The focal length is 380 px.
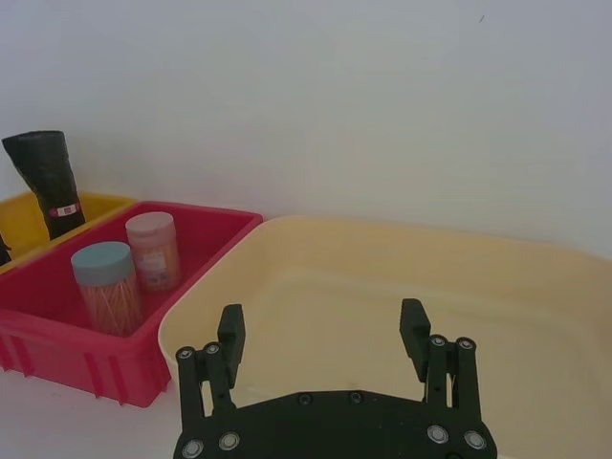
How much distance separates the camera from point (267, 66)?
393 millimetres

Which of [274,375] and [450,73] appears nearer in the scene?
[274,375]

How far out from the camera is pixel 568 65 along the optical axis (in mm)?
323

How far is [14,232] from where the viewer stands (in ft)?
1.665

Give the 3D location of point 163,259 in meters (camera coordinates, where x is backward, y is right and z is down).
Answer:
(-0.407, -0.154, 0.033)

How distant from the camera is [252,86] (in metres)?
0.406

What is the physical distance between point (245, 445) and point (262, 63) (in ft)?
1.237

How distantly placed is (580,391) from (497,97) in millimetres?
262

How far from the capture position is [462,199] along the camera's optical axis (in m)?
0.393

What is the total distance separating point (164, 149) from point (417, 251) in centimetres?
32.8

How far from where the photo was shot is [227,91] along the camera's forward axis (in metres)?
0.417

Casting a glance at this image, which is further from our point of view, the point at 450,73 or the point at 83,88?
the point at 83,88

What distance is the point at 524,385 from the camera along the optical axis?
30.6 centimetres

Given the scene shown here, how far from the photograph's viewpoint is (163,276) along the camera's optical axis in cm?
41.4

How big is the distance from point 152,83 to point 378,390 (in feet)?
1.335

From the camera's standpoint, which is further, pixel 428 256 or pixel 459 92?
pixel 428 256

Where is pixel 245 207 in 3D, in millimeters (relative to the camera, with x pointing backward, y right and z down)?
(-470, -76, -28)

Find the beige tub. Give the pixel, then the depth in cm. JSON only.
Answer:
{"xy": [402, 277], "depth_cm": 42.1}
